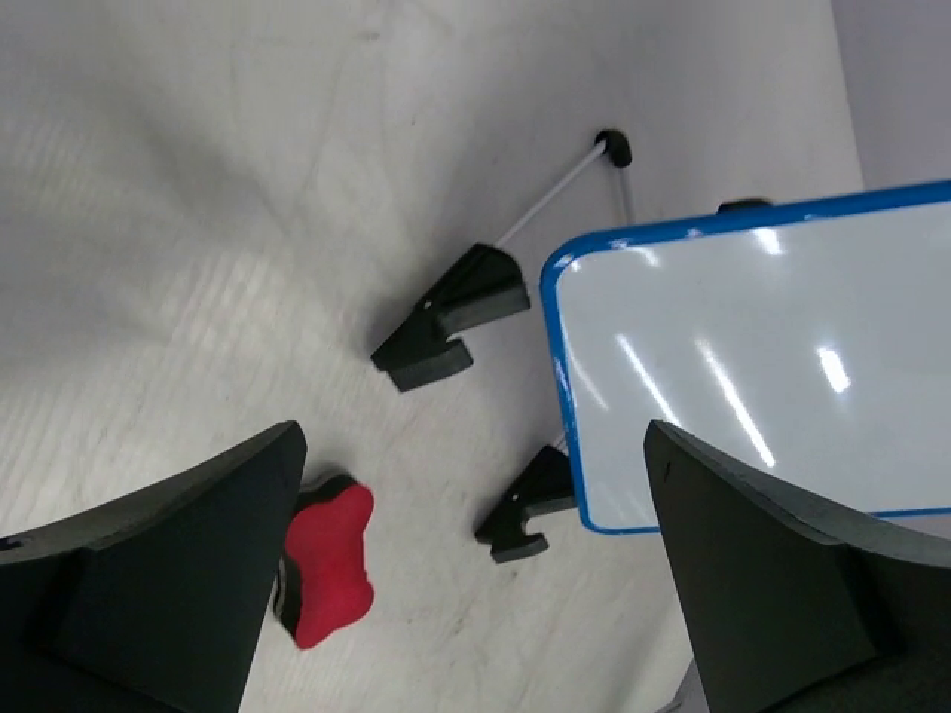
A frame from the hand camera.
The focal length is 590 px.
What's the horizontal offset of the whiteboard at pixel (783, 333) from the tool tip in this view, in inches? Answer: 4.6 inches to the right
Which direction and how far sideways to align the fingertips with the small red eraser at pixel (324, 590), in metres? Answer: 0.061 metres to the left
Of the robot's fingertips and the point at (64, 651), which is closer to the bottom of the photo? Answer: the point at (64, 651)
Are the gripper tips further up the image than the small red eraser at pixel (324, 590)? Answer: yes
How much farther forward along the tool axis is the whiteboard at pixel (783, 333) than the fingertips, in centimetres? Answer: 6.8 centimetres
